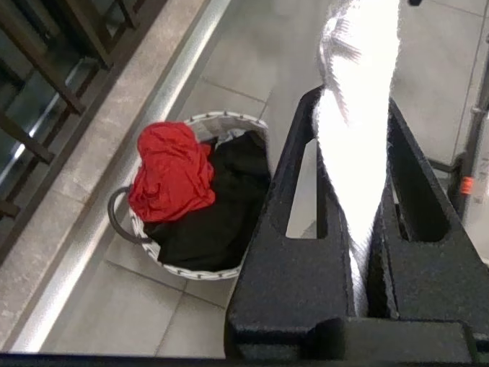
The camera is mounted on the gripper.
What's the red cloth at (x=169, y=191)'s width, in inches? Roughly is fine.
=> 6in.
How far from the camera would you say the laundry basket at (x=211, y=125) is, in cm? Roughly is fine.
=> 108cm.
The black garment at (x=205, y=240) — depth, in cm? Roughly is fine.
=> 95cm.
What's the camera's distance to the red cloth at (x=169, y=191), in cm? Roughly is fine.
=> 95cm.
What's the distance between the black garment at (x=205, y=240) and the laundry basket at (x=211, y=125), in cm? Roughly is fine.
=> 27cm.
